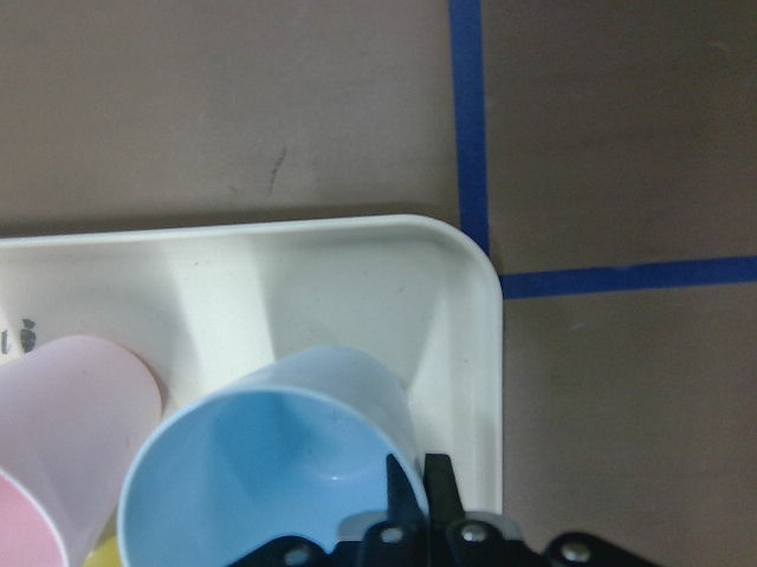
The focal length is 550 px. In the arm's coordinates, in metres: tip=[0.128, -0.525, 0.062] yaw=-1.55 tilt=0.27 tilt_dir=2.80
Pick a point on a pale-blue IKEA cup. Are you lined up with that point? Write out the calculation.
Pale-blue IKEA cup: at (277, 455)
Where the gripper would land: (427, 375)
Gap right in the image ~ -0.053 m
Gap up in the image ~ -0.015 m
Image right, in the arm's axes = (cos(yaw), sin(yaw)) = (cos(-1.55), sin(-1.55)) = (0.021, -1.000)
Image up, in the arm's axes = (-sin(yaw), cos(yaw)) = (1.000, 0.021)
Move = gap right * image right + gap up * image up = -0.053 * (0.021, -1.000) + (-0.015) * (1.000, 0.021) = (-0.016, 0.053) m
Goal = tip + move = (0.128, -0.525) + (-0.016, 0.053) = (0.112, -0.472) m
Length of the move = sqrt((-0.016)**2 + 0.053**2) = 0.055 m
Lined up (within 0.02 m)? 0.055 >= 0.02, so no
